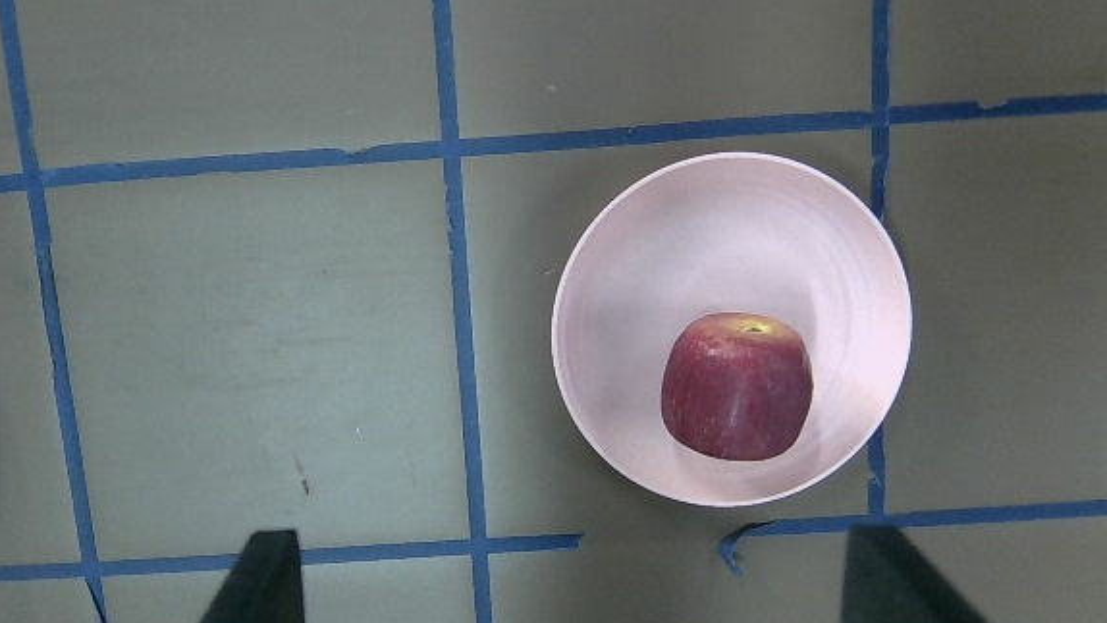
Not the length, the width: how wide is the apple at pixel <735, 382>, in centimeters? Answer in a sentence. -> The span of the apple at pixel <735, 382> from edge to edge is 7.5 cm.
